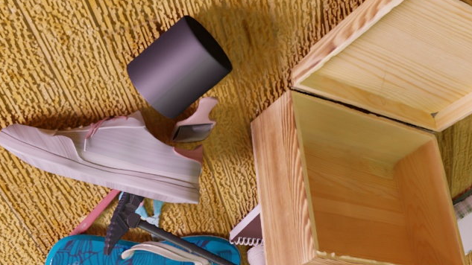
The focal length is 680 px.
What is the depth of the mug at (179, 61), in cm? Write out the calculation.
Edges: (143, 98), (215, 39)
Physical size across the view ≈ 10.6 cm
Apparent size = √((215 − 143)² + (98 − 39)²) = 93 px
Distance from the camera = focal length × physical size ÷ apparent size = 680 × 10.6 ÷ 93 = 77.5 cm
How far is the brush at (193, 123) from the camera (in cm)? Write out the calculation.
Edges: (217, 99), (173, 142)
Physical size across the view ≈ 7.4 cm
Apparent size = √((217 − 173)² + (142 − 99)²) = 62 px
Distance from the camera = focal length × physical size ÷ apparent size = 680 × 7.4 ÷ 62 = 81.2 cm
